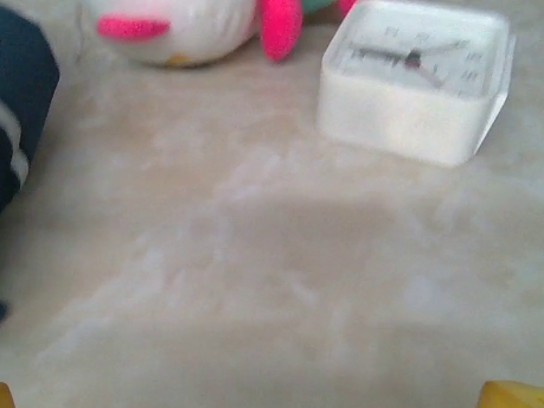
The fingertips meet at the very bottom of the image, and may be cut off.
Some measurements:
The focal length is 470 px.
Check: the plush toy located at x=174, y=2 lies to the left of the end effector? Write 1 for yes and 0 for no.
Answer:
1
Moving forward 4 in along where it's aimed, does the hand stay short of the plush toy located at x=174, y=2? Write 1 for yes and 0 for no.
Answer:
1
